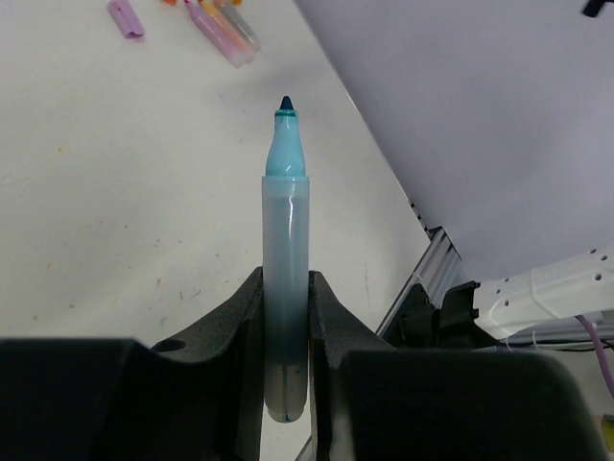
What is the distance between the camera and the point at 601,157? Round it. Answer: Roughly 59 centimetres.
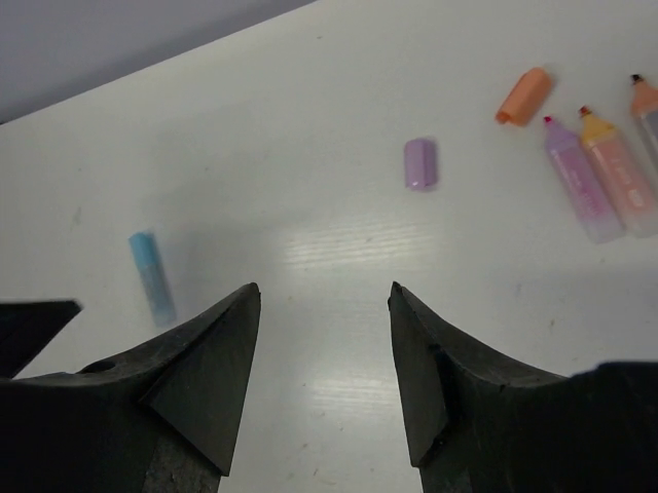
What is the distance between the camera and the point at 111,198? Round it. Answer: Roughly 54 centimetres.
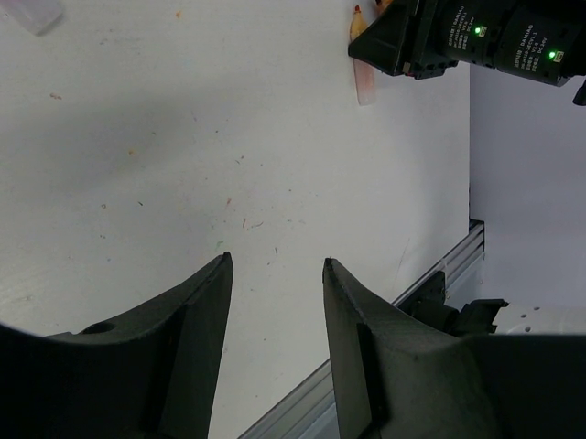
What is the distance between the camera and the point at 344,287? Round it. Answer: Roughly 11 centimetres.
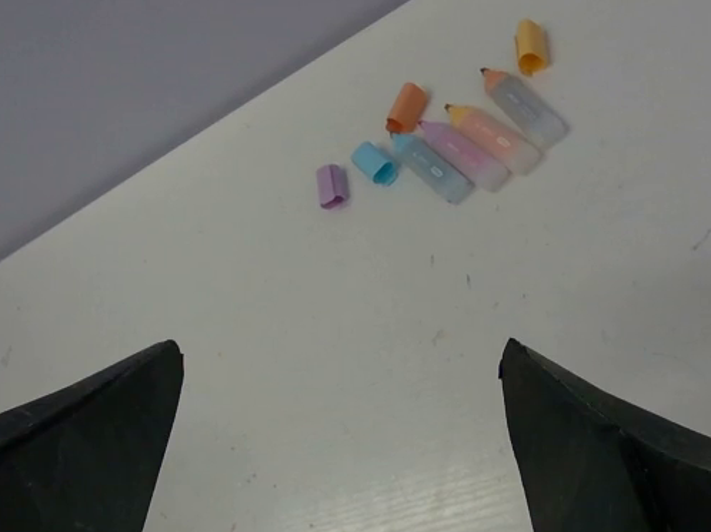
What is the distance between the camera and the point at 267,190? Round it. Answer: Roughly 57 centimetres.
